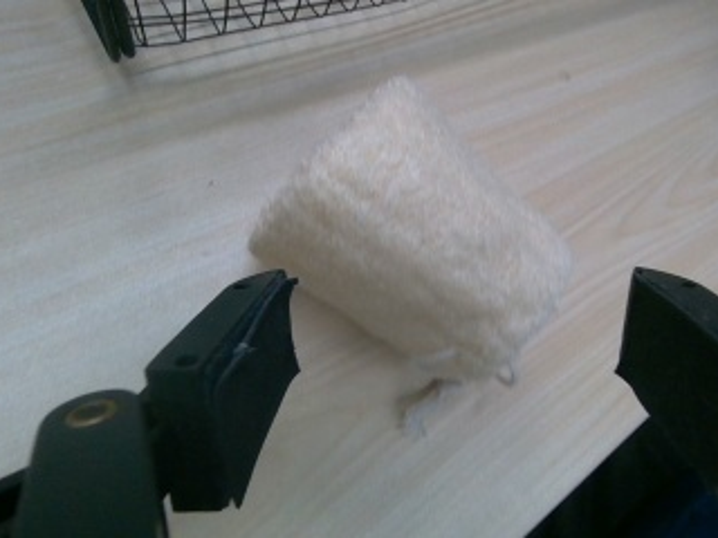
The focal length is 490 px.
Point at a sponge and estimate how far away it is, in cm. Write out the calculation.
Location: (409, 240)
Endpoints: (316, 153), (522, 347)
Apparent size = √((522 - 316)² + (347 - 153)²) = 283 px
Real size ≈ 7.2 cm
Distance = focal length · real size / apparent size = 490 · 7.2 / 283 = 12.5 cm
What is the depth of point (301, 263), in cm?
12.4
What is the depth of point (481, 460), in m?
0.172
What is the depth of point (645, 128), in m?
0.249
